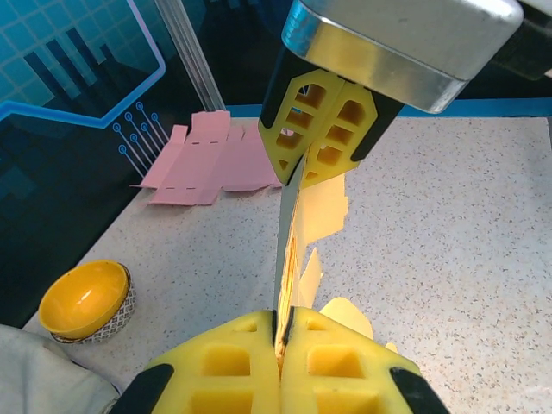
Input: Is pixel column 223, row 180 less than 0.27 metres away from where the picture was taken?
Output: No.
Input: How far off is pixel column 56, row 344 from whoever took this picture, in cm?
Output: Pixel column 56, row 344 sits about 45.0 centimetres away.
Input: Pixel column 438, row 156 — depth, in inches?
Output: About 21.1 inches from the camera.
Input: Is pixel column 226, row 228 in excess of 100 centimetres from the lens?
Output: No.
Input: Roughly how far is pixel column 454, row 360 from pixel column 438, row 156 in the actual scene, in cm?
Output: Somewhere around 31.9 centimetres.
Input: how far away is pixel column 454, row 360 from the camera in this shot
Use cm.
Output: 33.8 centimetres, roughly.
